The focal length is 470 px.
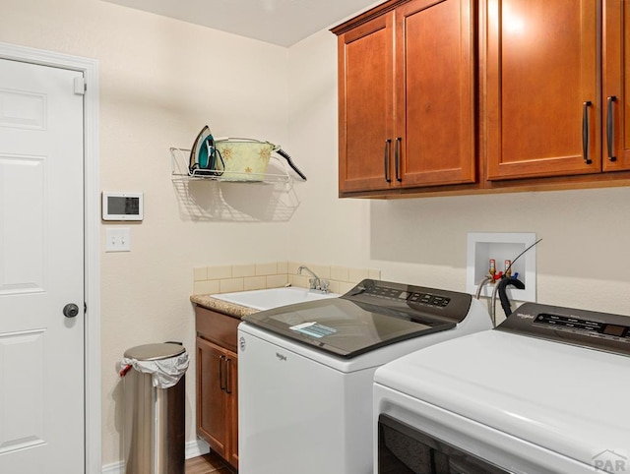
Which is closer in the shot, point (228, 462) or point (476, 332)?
point (476, 332)

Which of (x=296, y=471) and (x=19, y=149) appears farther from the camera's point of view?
(x=19, y=149)

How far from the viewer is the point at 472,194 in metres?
1.96

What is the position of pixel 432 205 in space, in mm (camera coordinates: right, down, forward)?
(542, -147, 2176)

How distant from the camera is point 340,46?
7.11 feet

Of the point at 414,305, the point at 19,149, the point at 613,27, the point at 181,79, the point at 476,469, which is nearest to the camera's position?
the point at 476,469

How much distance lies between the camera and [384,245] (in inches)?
95.4

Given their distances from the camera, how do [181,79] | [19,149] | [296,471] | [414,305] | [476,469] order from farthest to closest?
[181,79]
[19,149]
[414,305]
[296,471]
[476,469]

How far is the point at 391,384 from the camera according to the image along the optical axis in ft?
3.89

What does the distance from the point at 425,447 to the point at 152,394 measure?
5.27 feet

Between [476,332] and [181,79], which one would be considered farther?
[181,79]

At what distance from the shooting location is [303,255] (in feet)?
9.84

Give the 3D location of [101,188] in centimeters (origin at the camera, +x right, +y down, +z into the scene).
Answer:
(-109, -25, 242)

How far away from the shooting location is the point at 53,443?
2314 mm

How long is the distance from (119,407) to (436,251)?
1818 mm

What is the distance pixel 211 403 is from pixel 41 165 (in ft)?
4.83

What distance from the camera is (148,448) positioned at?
7.51 ft

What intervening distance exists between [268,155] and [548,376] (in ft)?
6.47

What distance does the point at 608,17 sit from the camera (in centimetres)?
128

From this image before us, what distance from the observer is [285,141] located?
122 inches

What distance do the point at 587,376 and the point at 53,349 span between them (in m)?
2.28

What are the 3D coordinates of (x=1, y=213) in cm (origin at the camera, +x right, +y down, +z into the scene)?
(-145, -11, 219)

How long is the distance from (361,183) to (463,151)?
1.70 feet
